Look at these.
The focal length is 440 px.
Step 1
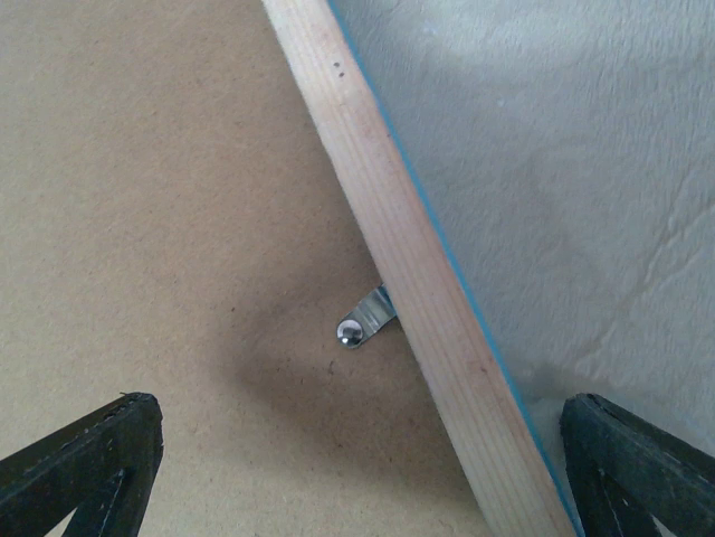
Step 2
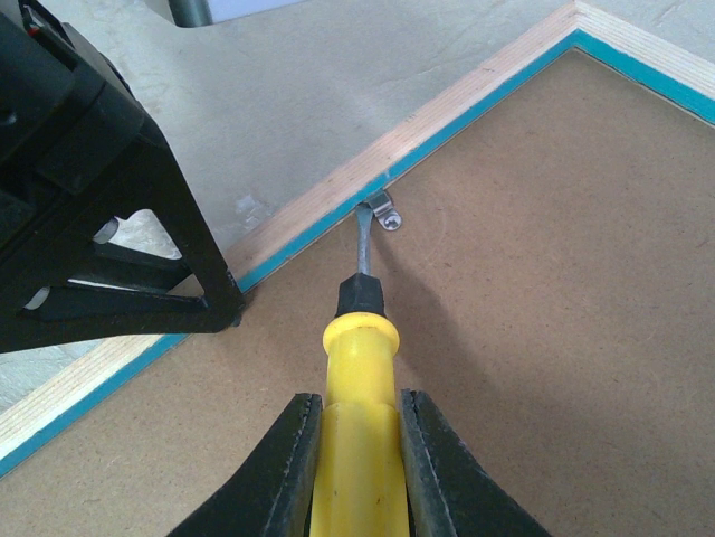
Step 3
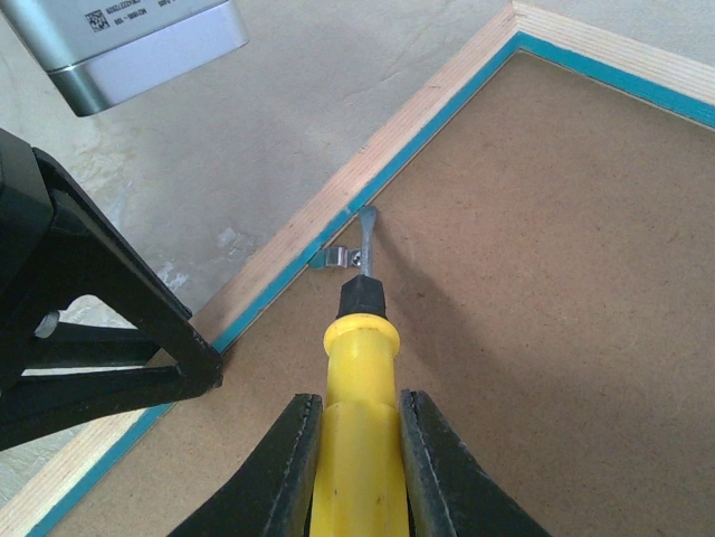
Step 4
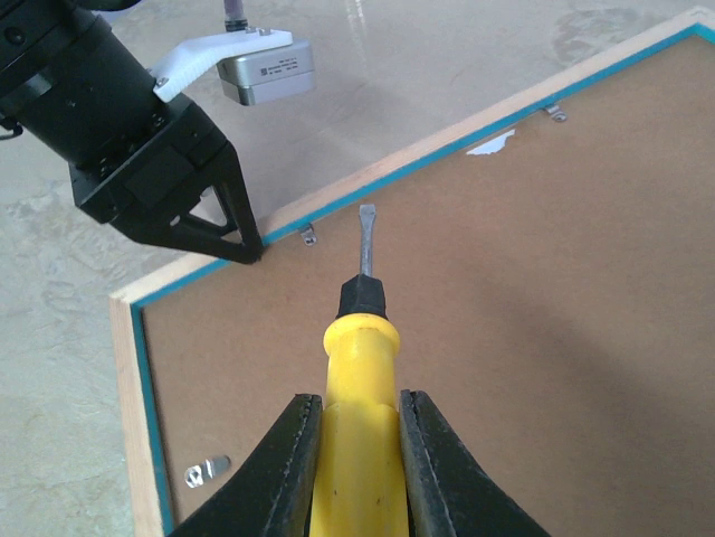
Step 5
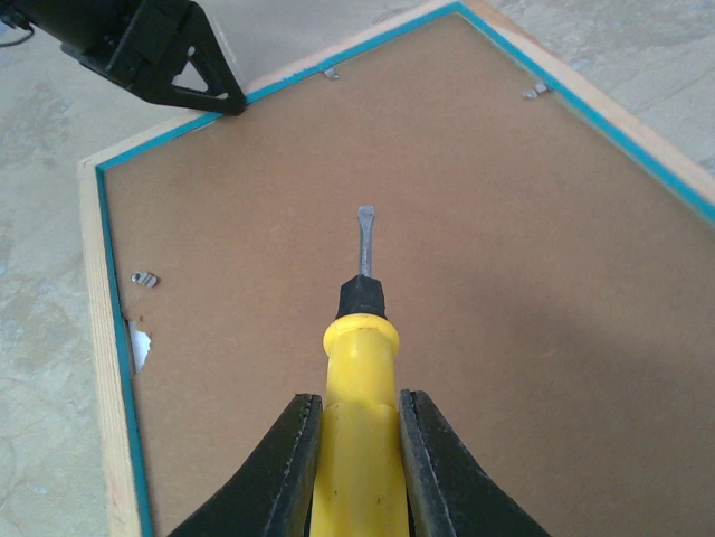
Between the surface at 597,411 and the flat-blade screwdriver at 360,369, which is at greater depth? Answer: surface at 597,411
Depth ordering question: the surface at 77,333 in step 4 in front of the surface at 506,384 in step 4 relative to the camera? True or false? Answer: false
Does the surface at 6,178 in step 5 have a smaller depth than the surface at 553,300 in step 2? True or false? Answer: false
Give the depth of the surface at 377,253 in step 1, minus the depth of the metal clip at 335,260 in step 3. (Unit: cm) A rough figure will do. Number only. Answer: -7
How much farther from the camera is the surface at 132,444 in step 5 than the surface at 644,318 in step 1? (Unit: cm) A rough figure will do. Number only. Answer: 13
